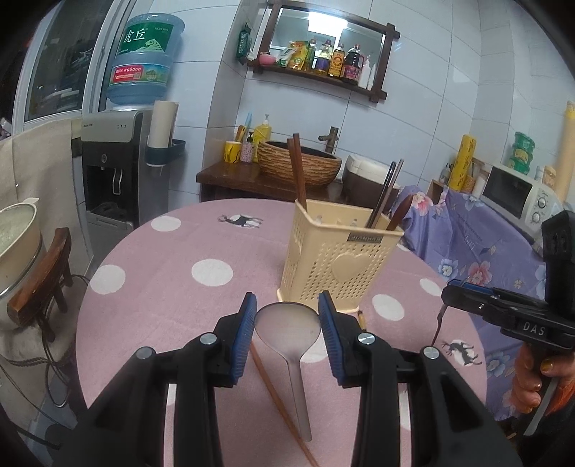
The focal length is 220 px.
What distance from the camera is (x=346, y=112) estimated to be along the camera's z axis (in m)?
1.056

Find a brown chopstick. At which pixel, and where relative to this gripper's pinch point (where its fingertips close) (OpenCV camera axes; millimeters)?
(275, 396), offset (-13, 133, 66)

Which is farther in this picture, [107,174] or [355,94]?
[355,94]

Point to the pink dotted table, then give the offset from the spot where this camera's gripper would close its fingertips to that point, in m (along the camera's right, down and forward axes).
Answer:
(180, 266), offset (-0.183, 0.008, 0.212)

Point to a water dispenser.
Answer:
(119, 169)

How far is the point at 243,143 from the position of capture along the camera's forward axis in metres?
1.041

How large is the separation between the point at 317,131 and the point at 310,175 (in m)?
0.462

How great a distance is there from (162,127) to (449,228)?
4.235 ft

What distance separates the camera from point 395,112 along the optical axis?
1021mm

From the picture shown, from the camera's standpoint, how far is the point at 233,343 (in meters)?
0.079

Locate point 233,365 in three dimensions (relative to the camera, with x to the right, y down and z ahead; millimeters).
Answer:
(-20, 46, 70)

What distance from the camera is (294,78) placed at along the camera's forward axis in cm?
97.6

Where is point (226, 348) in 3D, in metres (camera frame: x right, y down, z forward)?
(-0.024, 0.042, 0.076)

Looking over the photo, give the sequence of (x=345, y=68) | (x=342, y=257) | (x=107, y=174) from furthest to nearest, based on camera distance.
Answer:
(x=345, y=68)
(x=107, y=174)
(x=342, y=257)

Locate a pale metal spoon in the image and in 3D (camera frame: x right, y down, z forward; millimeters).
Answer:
(289, 327), at (1, 51, 123)

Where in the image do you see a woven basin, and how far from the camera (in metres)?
(323,170), 0.846 metres

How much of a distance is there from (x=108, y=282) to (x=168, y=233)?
177mm

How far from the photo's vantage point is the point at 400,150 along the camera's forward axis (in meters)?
1.133

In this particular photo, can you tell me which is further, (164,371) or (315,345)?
(315,345)

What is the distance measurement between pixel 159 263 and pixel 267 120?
102.3cm

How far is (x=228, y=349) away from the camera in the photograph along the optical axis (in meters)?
0.076

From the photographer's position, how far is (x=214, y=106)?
763 millimetres

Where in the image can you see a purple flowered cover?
[478, 244]
